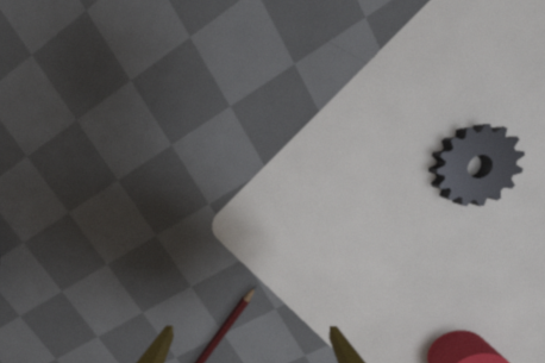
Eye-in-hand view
Using the gripper's own axes, the move from the fingertips to the gear is 14.6 cm to the right, 6.6 cm up and 6.4 cm forward.
With the gripper as reference, the pencil sits to the left.
For a straight-on approach to the spot at pixel [456, 104], shift the end effector 12.5 cm to the right and 10.4 cm up.
In the gripper's frame, the pencil sits relative to its pointing line, up or down, at 6.7 cm down.
The forward distance from the fingertips along the gripper's pointing direction to the pencil is 7.8 cm.
To bring the tool in line with the spot at pixel [10, 201], nudge it left.
Seen from the hand camera, aiming at the spot at pixel [10, 201] calls for a shift up.
From the lens, the spot at pixel [465, 74] is about 16.6 cm away.
